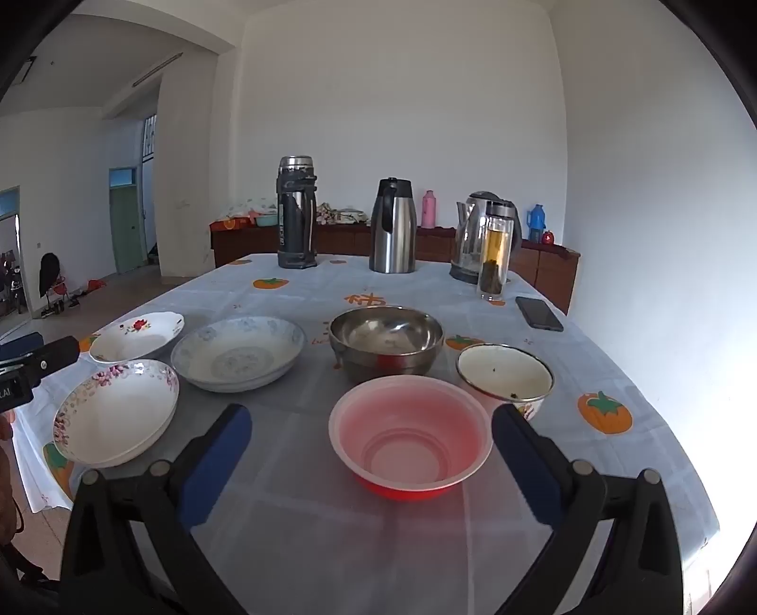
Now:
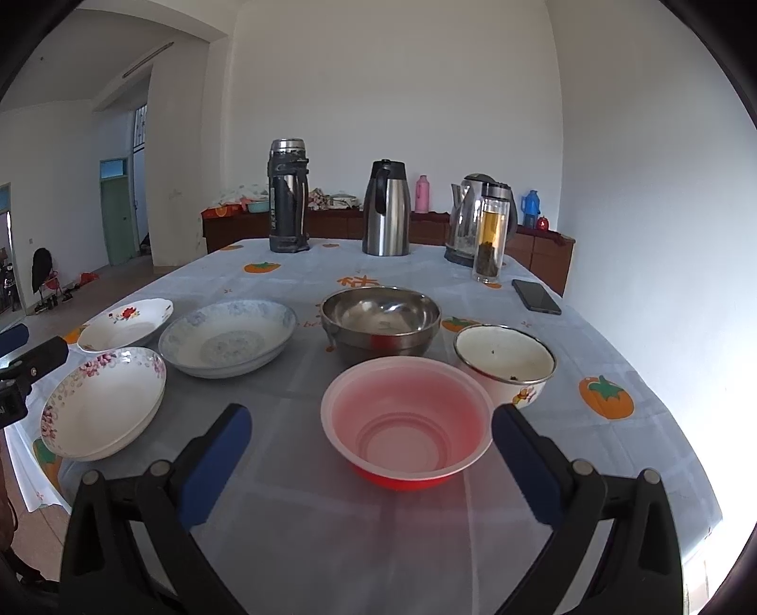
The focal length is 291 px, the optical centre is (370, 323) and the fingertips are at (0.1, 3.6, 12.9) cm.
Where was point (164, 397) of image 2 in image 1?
[176, 410]
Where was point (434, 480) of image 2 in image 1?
[435, 491]
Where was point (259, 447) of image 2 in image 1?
[268, 459]
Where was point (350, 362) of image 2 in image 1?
[357, 380]
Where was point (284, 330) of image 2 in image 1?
[293, 347]
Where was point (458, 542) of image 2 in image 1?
[456, 550]
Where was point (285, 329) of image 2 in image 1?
[294, 346]
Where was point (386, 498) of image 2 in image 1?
[389, 509]
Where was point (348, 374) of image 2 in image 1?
[355, 391]
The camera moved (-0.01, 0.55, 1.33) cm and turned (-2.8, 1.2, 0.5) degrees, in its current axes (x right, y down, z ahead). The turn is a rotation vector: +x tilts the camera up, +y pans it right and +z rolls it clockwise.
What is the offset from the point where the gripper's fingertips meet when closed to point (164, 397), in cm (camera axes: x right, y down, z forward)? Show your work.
Match in image 1: (176, 410)
Lens distortion: too large to triangulate
Depth: about 23.7 cm
Right of the camera: about -21.2 cm
Down from the camera: about 7.6 cm
Offset = (right, down, depth) - fingertips = (-21.2, 7.6, 23.7) - (0.1, 3.6, 12.9) = (-21.3, 4.0, 10.8) cm
Would closing now pinch that exact spot? no
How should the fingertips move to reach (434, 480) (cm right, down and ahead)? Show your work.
Match in image 1: (435, 491)
Lens distortion: too large to triangulate
Depth: about 14.2 cm
Right of the camera: about 3.6 cm
Down from the camera: about 8.7 cm
Offset = (right, down, depth) - fingertips = (3.6, 8.7, 14.2) - (0.1, 3.6, 12.9) = (3.5, 5.1, 1.3) cm
Would closing now pinch that exact spot? no
